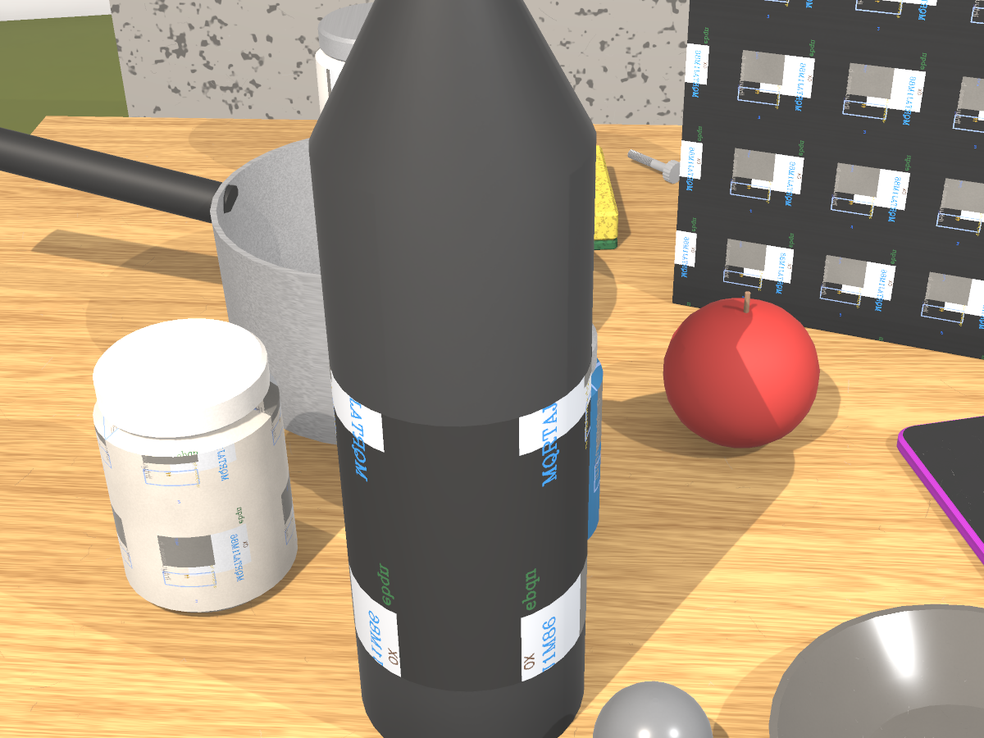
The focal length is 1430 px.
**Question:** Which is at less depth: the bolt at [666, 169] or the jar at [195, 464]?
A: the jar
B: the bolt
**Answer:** A: the jar

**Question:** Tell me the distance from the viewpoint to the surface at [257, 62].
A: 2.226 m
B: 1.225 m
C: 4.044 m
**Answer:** B: 1.225 m

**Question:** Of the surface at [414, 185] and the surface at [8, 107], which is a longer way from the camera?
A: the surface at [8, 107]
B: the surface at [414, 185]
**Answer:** A: the surface at [8, 107]

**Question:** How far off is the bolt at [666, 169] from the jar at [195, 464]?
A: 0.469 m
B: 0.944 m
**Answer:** A: 0.469 m

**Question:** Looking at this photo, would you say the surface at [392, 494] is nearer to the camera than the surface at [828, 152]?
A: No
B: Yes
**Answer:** B: Yes

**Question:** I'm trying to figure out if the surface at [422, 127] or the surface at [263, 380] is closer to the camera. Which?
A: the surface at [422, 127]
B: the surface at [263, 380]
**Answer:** A: the surface at [422, 127]

